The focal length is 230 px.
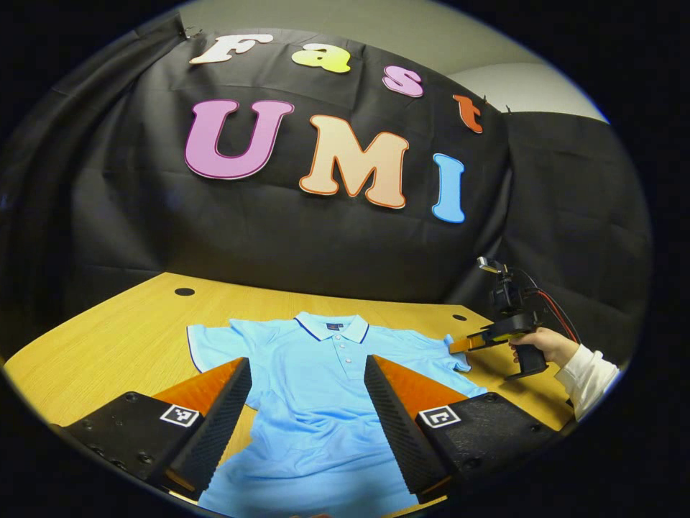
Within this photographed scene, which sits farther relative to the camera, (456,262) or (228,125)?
(456,262)

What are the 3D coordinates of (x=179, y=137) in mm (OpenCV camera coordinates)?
(-491, -439, 477)

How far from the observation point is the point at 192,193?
0.537m

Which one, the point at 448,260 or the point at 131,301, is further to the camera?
the point at 448,260

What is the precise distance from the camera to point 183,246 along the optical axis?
55.9 centimetres

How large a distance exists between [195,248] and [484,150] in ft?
3.810

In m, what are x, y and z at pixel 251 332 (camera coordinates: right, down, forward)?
(-0.167, 0.154, 0.375)

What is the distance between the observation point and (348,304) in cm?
64.5

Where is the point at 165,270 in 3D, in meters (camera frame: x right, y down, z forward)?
(-0.552, 0.037, 0.555)

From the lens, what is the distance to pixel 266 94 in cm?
52.5

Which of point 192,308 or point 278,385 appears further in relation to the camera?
point 192,308

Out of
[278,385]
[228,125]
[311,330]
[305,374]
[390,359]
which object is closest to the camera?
[278,385]

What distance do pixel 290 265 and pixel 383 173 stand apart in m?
0.426

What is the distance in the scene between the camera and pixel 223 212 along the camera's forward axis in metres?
0.574

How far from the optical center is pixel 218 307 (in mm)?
440

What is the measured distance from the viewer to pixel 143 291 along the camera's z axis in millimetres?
391

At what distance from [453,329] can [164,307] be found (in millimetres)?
708

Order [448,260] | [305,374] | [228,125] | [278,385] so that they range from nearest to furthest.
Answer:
[278,385] → [305,374] → [228,125] → [448,260]

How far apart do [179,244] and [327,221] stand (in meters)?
0.455

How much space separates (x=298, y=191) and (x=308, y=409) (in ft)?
1.923

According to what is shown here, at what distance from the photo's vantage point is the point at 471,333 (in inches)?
20.91

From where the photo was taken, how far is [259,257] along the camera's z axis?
0.623m

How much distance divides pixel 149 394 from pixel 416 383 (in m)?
0.284
